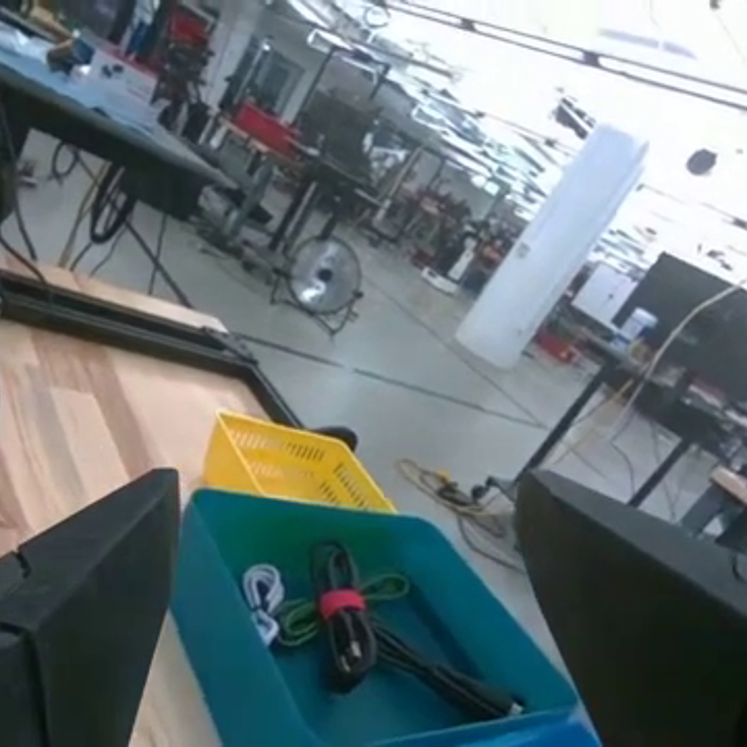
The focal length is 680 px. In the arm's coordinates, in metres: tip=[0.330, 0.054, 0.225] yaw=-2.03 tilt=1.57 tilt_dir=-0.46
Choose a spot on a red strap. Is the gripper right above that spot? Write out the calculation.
Red strap: at (337, 600)
Spot straight below the gripper: below the image
Offset right in the image ≈ 0.149 m
Offset up in the image ≈ 0.288 m
Image right, in the arm's axes = (cos(yaw), sin(yaw)) = (cos(-2.03), sin(-2.03)) = (-0.443, -0.896)
Image up, in the arm's axes = (-sin(yaw), cos(yaw)) = (0.896, -0.443)
Move = offset right × image right + offset up × image up = 0.149 × (-0.443, -0.896) + 0.288 × (0.896, -0.443) = (0.192, -0.261) m
Target = tip + move = (0.330, 0.054) + (0.192, -0.261) = (0.522, -0.207) m
Length of the move = √(0.192² + (-0.261)²) = 0.324 m
Lined up (within 0.02 m)? 0.324 ≥ 0.02, so no
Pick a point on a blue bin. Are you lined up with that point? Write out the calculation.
Blue bin: at (272, 704)
Spot straight below the gripper: below the image
Offset right in the image ≈ 0.092 m
Offset up in the image ≈ 0.157 m
Image right, in the arm's axes = (cos(yaw), sin(yaw)) = (cos(-2.03), sin(-2.03)) = (-0.443, -0.896)
Image up, in the arm's axes = (-sin(yaw), cos(yaw)) = (0.896, -0.443)
Move = offset right × image right + offset up × image up = 0.092 × (-0.443, -0.896) + 0.157 × (0.896, -0.443) = (0.100, -0.152) m
Target = tip + move = (0.330, 0.054) + (0.100, -0.152) = (0.430, -0.098) m
Length of the move = √(0.100² + (-0.152)²) = 0.182 m
Lined up (within 0.02 m)? 0.182 ≥ 0.02, so no
